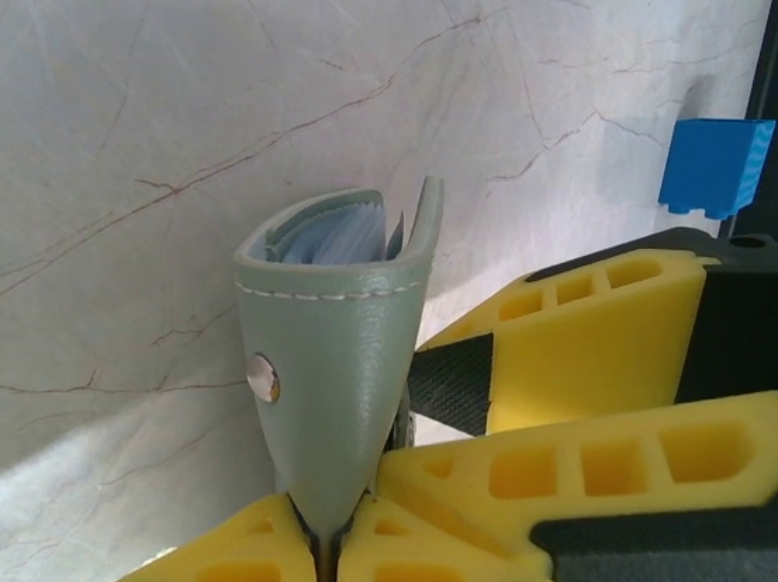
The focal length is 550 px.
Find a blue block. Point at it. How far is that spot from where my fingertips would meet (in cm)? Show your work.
Where the fingertips would meet: at (328, 532), depth ≈ 9.3 cm
Blue block: at (718, 156), depth ≈ 24.7 cm
Ahead = object depth - fingertip depth = 24.7 - 9.3 = 15.4 cm
Right of the fingertips ≈ 17.7 cm
Down from the fingertips ≈ -11.1 cm
Total distance = √(ahead² + right² + down²) = √(15.4² + 17.7² + (-11.1)²) = 26.0 cm
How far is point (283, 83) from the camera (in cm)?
11.0
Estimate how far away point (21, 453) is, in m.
0.10
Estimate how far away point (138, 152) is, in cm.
9.5
